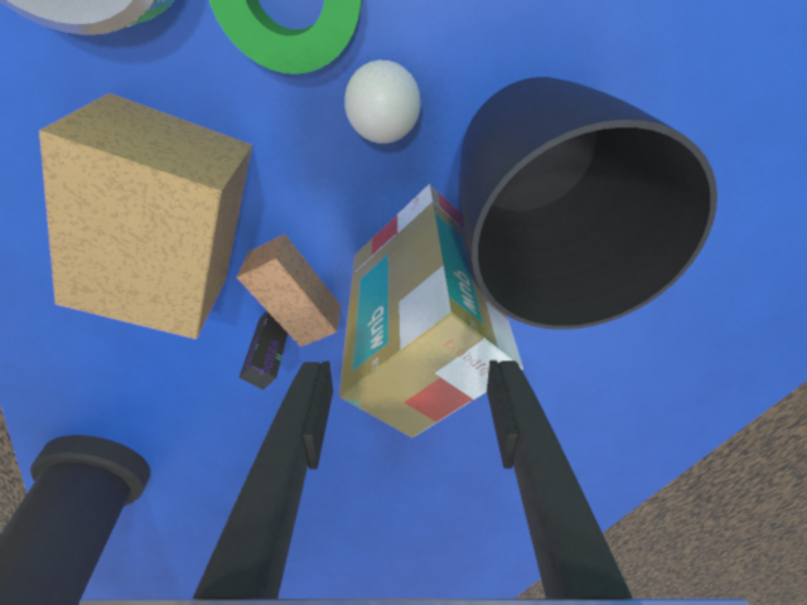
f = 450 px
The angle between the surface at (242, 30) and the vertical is 90°.
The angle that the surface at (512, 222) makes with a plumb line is 8°.
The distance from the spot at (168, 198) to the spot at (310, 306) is 9.9 cm.
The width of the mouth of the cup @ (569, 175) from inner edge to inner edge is 8.3 cm.
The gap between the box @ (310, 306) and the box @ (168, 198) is 0.9 cm.
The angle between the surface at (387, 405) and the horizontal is 0°.
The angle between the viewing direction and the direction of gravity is 39°.
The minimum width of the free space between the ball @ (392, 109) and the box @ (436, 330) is 3.5 cm.
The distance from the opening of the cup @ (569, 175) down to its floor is 9.1 cm.
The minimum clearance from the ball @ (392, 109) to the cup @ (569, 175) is 2.5 cm.
